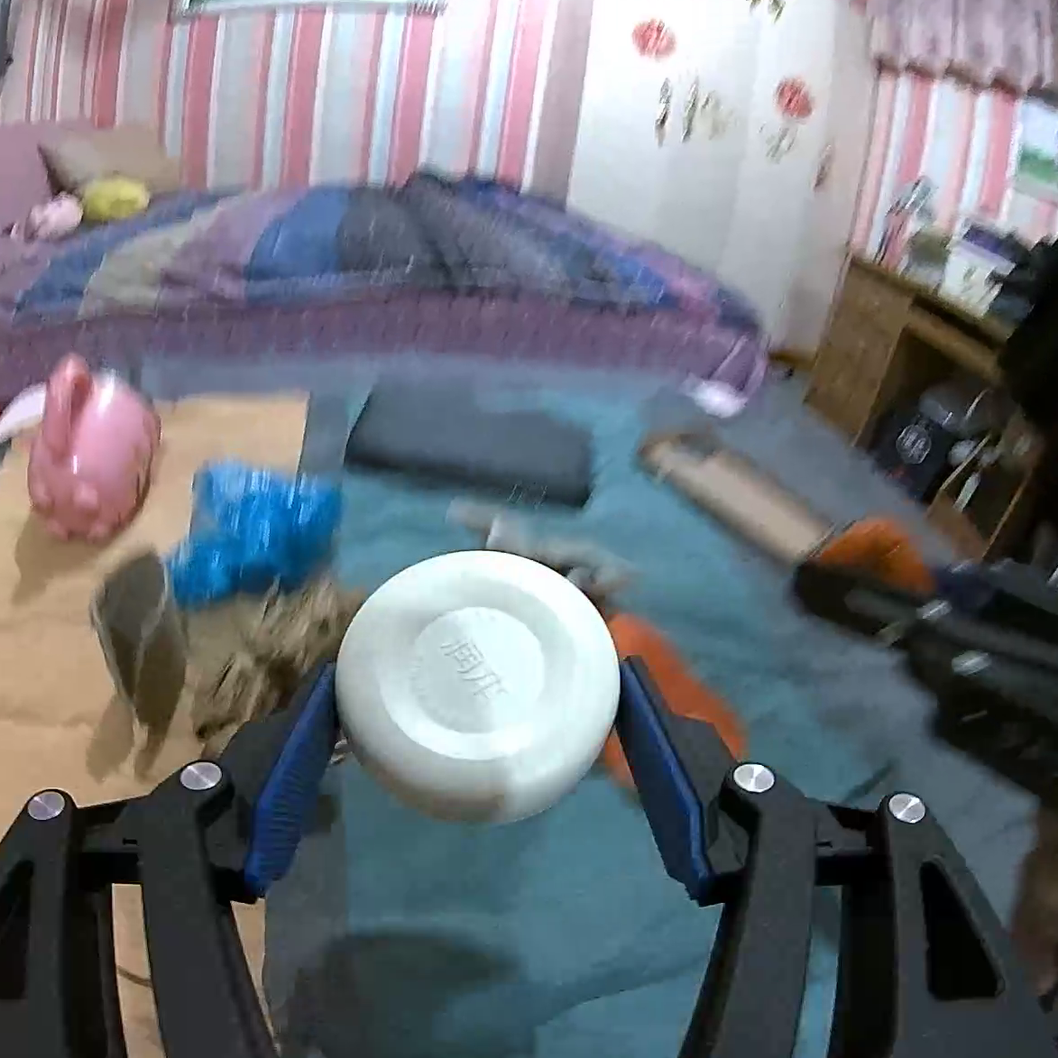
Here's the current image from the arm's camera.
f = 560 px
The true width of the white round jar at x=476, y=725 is 2 inches.
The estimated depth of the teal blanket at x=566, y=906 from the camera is 6 inches.
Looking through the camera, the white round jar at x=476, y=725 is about 4 inches away.
